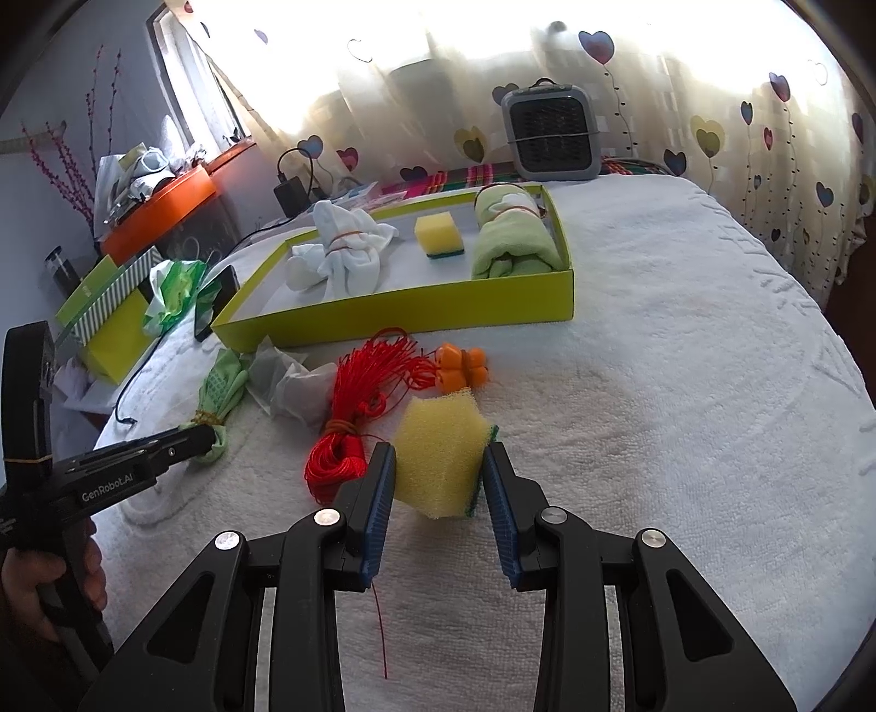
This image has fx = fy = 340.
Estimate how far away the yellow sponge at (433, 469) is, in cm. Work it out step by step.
Physical size ≈ 4.5 cm
Opposite edges: (423, 514), (453, 392)
Apparent size = √((453 - 423)² + (514 - 392)²) = 126 px
Depth = focal length · physical size / apparent size = 340 · 4.5 / 126 = 12.1 cm
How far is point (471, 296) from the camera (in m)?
0.180
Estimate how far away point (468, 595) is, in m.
0.102
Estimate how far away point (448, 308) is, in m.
0.189
